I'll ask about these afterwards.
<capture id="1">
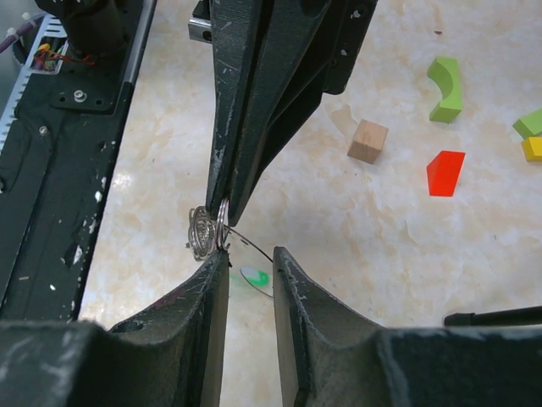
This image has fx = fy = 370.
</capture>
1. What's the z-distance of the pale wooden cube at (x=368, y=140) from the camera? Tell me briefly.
Approximately 0.378 metres.
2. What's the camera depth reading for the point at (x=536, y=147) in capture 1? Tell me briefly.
Roughly 0.410 metres.
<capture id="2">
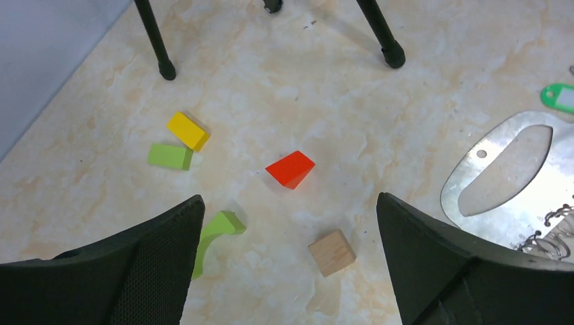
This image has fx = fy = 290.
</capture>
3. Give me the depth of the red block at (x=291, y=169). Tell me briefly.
Estimated at 0.280 metres.
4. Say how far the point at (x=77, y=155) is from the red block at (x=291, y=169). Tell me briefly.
About 0.311 metres, straight-line.
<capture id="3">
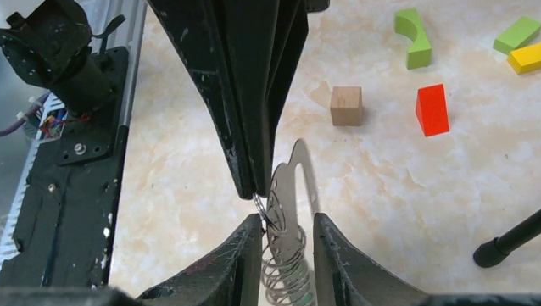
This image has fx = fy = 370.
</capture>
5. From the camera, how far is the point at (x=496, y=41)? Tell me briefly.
Its depth is about 0.397 metres.
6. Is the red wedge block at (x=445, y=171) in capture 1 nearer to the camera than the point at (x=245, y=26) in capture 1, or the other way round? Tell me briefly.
The point at (x=245, y=26) in capture 1, it seems.
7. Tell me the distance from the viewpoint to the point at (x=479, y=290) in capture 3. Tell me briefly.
0.273 metres from the camera.
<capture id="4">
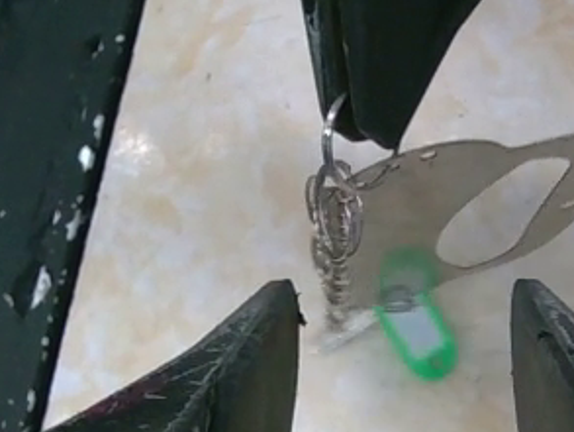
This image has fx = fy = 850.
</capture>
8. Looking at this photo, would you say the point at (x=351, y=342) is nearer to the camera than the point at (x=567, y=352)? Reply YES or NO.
NO
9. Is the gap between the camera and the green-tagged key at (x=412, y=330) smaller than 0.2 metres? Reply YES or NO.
NO
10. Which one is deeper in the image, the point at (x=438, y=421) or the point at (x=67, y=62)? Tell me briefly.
That's the point at (x=67, y=62).
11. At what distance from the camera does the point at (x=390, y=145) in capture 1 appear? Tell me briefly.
It's roughly 0.414 metres from the lens.
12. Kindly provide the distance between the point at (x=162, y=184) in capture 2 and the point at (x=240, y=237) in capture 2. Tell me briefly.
Around 0.118 metres, point to point.
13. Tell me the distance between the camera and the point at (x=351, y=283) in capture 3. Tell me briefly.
Roughly 0.077 metres.
